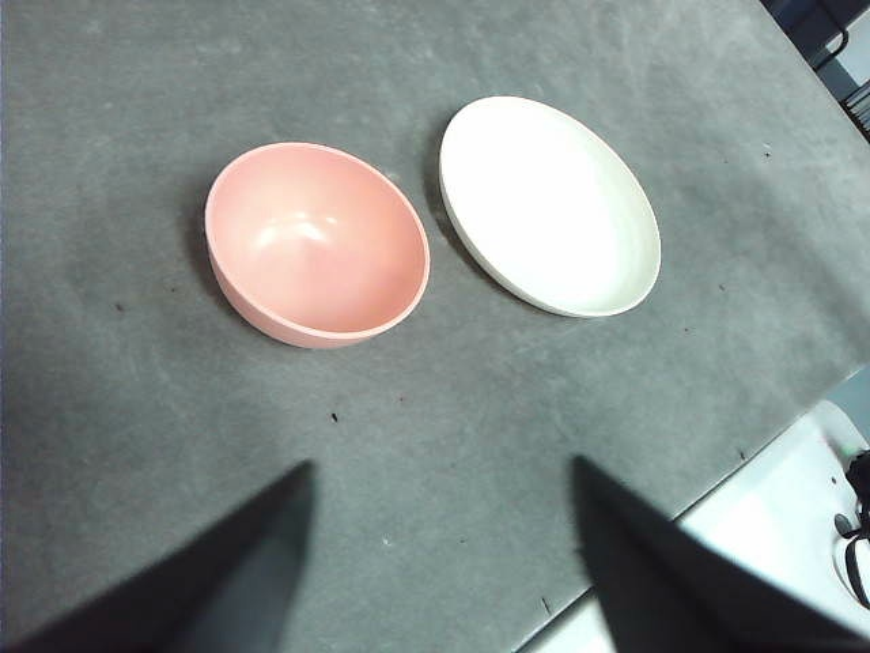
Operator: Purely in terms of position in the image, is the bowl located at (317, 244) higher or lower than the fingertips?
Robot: In the image, the bowl located at (317, 244) appears higher than the fingertips.
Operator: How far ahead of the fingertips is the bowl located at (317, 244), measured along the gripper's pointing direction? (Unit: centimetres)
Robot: Looks like 26.8 cm.
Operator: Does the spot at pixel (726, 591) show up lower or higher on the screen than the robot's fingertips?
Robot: The spot at pixel (726, 591) is lower in the image.
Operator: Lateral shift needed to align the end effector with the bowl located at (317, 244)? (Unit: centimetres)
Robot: Around 7.9 cm to the left.
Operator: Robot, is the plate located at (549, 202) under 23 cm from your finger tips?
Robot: no
